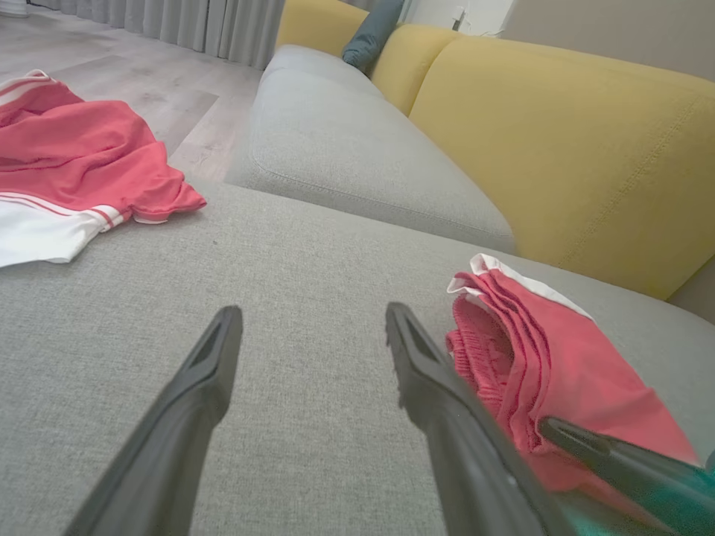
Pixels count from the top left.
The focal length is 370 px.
viewer distance to the garment near (550, 373) (metres): 0.21
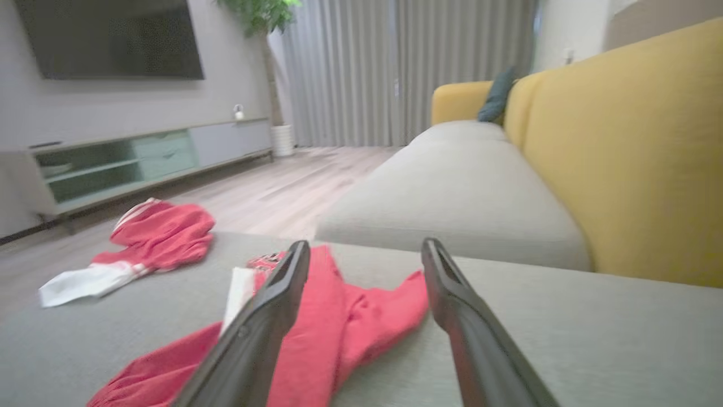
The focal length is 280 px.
viewer distance to the garment near (338, 316) (metres): 0.21
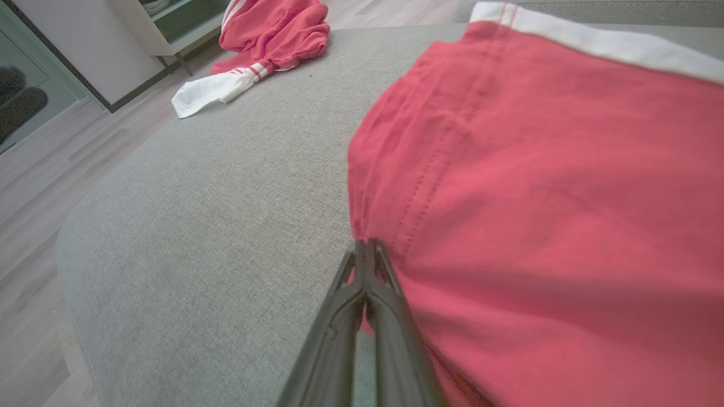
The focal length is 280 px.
viewer distance to the garment near (537, 198) (metres): 0.08
